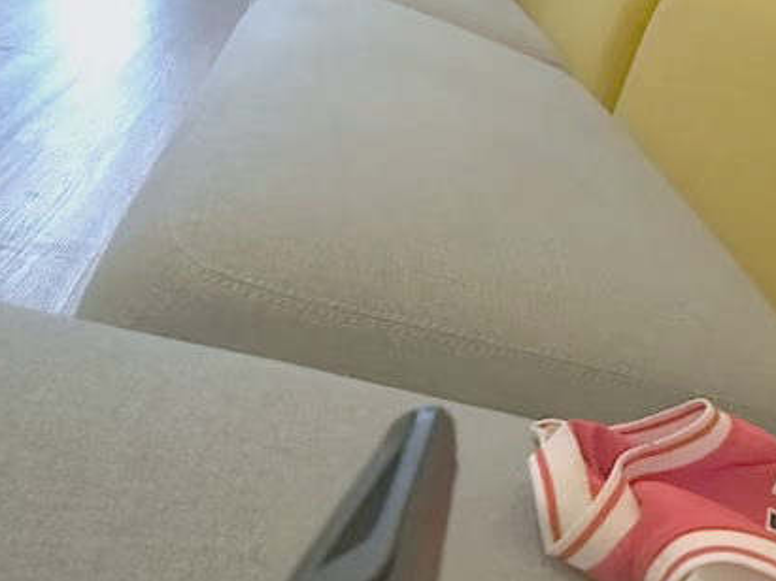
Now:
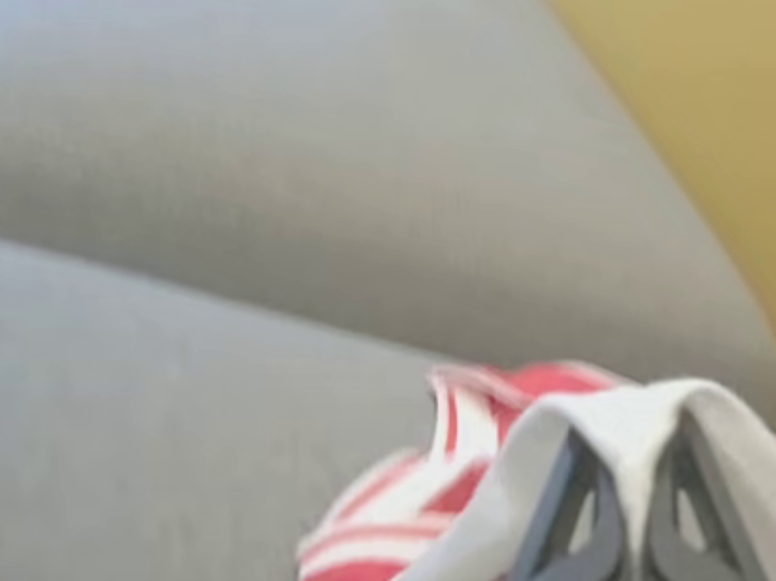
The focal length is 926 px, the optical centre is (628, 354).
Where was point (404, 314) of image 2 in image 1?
[511, 393]
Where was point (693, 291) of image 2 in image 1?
[759, 364]
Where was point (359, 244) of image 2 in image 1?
[472, 338]
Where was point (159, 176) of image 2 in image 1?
[315, 293]
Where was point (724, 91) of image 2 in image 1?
out of view
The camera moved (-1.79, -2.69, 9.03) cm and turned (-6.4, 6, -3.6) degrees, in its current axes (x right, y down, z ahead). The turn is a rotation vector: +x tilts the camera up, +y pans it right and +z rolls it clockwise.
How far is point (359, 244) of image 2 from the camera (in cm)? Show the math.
Match in image 1: (472, 338)
Lens distortion: small
With the camera's turn undone = (472, 338) rotated by (6.4, -6, 3.6) degrees = (373, 219)
Shift in y = 219 - 244 = -25 px
Pixels from centre = 219 - 354 = -135 px
Depth = (focal length * move down - pixels from centre * move ahead) / shift = (926 * (-2.69) - (-135) * 9.03) / (-25) = (-2490.94 - (-1219.05)) / (-25) = -1271.89 / (-25) = 50.9 cm
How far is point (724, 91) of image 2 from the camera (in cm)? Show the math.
Match in image 1: out of view, so can't triangulate
Depth by eye ~ 93.5 cm
